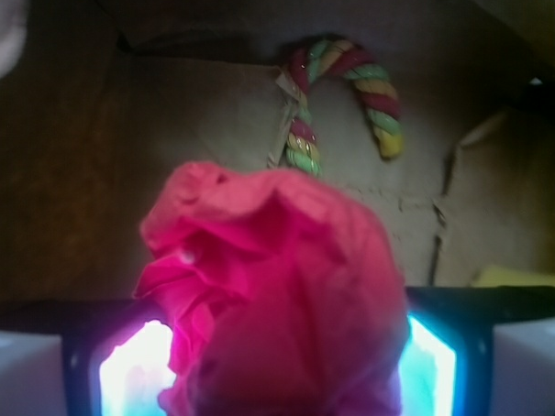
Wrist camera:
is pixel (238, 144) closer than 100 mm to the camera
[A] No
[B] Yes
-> A
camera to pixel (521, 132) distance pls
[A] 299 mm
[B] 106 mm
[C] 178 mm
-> C
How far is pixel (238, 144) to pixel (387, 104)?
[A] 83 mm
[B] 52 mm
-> A
